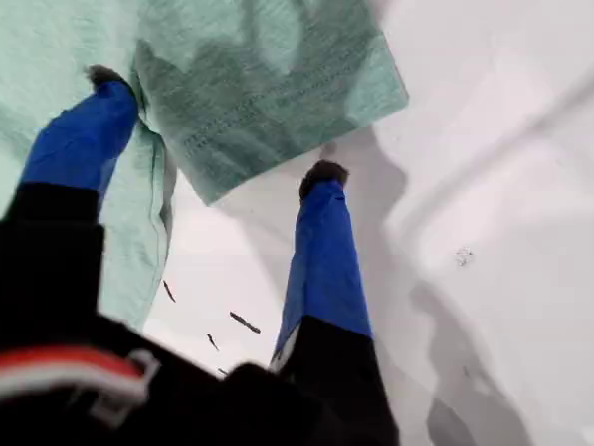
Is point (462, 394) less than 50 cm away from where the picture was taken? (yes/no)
yes
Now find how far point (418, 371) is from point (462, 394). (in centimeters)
2.0 cm
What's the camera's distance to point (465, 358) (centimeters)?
20.2 cm
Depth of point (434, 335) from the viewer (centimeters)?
20.4 cm
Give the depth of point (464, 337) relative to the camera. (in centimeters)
19.8 cm
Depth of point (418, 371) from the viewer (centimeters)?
21.4 cm
